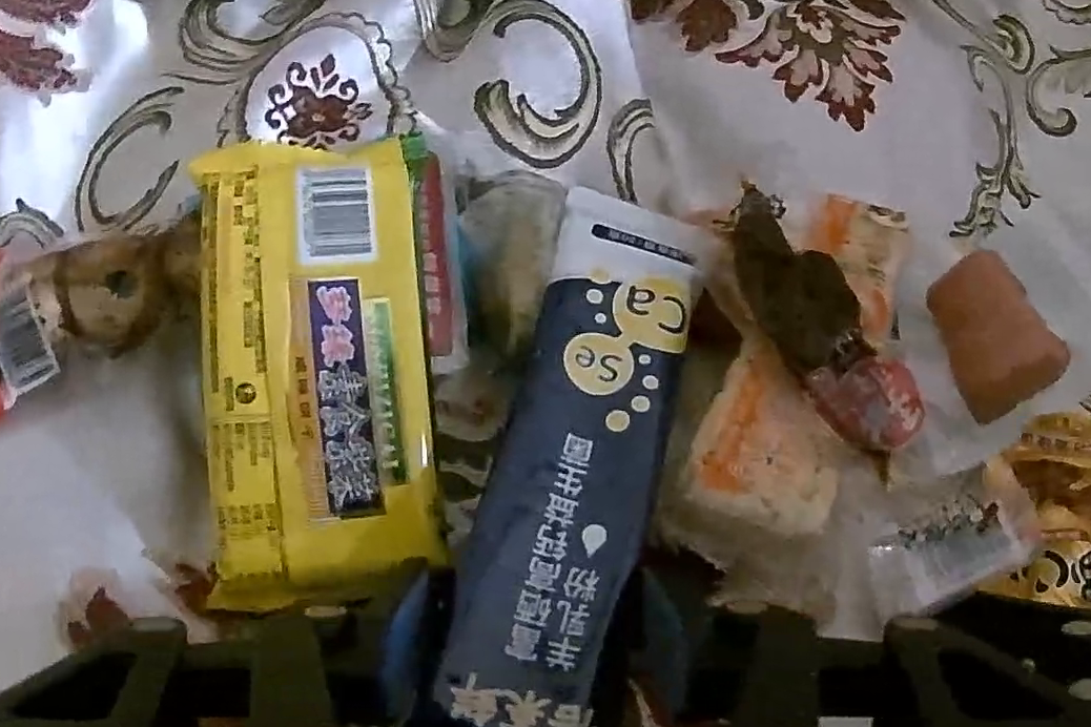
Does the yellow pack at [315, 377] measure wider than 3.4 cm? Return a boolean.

True

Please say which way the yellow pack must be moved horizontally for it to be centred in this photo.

Right

